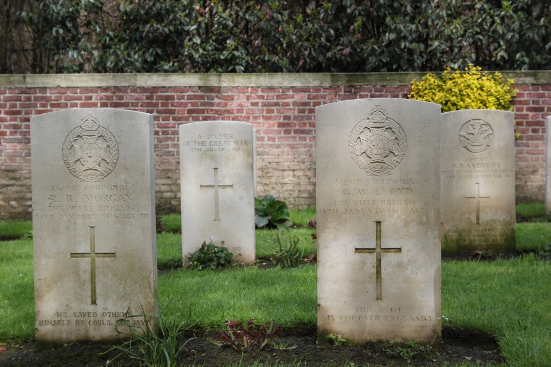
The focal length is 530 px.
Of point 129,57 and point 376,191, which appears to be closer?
point 376,191

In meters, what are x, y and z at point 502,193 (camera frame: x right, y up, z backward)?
(2.55, -0.11, -5.96)

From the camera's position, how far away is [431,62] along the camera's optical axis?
10.5 m

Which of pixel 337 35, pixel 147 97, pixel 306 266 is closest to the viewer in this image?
pixel 306 266

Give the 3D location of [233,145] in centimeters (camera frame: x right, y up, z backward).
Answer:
(-46, 42, -589)

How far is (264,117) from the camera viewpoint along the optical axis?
9.01 metres

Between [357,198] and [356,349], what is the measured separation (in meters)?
0.95

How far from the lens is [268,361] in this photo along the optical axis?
3.07m

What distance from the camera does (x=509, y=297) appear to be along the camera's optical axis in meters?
3.99

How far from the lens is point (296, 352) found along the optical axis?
10.7 ft

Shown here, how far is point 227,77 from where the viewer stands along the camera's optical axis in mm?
8938

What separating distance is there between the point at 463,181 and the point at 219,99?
14.7 feet

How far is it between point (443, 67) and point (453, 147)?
4.69 metres

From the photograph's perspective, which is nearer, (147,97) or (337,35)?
(147,97)

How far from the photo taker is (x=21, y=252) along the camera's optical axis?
5.96 metres

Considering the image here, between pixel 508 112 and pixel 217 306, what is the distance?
4.06m

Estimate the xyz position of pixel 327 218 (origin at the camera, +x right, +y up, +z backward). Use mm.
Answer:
(337, -228, -3438)

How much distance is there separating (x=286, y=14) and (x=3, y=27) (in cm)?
620

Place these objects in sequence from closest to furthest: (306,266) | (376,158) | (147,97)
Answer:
(376,158) → (306,266) → (147,97)

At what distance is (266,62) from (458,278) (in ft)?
21.9

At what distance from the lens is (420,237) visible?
3.38 meters

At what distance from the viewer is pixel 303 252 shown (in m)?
5.64

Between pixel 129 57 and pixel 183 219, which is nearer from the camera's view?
pixel 183 219
